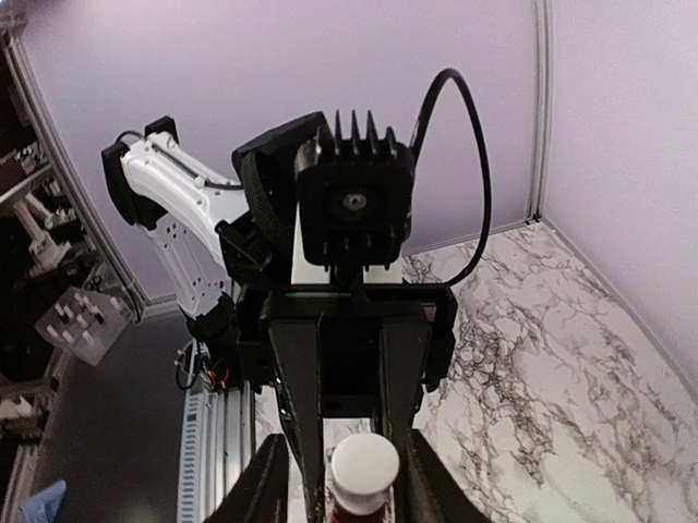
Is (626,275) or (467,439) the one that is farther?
(626,275)

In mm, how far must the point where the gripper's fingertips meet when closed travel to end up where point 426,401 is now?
497

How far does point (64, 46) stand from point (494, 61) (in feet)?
2.79

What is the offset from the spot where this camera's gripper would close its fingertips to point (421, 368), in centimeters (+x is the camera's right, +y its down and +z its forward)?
(3.1, -0.9, 4.7)

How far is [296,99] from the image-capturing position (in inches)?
25.81

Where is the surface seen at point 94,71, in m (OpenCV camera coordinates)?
(-0.456, -0.349, 0.537)

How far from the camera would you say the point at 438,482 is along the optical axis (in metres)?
0.07

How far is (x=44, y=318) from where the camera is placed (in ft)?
2.58

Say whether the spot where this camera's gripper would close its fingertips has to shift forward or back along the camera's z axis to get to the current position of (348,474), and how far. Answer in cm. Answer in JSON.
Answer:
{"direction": "back", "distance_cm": 1.8}

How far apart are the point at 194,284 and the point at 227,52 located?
407mm

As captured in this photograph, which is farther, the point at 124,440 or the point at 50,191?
the point at 50,191

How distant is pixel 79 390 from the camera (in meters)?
0.66

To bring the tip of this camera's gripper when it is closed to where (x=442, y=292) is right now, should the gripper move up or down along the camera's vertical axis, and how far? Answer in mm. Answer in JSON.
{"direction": "up", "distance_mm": 35}

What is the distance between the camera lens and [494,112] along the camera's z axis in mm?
731

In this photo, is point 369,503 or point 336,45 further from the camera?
point 336,45

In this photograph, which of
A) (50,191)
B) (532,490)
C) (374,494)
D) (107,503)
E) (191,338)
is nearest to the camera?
(374,494)

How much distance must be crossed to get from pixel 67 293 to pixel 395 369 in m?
1.06

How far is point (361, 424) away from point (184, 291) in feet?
1.08

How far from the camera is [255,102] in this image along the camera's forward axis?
2.115 feet

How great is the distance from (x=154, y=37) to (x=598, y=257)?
97.4 centimetres

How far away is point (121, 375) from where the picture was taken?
685mm

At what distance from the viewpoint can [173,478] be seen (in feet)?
1.62

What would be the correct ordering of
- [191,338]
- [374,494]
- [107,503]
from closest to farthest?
[374,494] → [107,503] → [191,338]

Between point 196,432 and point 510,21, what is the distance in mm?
988

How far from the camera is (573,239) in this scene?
75.6 centimetres

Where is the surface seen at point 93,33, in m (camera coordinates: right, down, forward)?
(-0.448, -0.410, 0.496)

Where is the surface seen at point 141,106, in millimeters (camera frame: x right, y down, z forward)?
(-371, -285, 598)
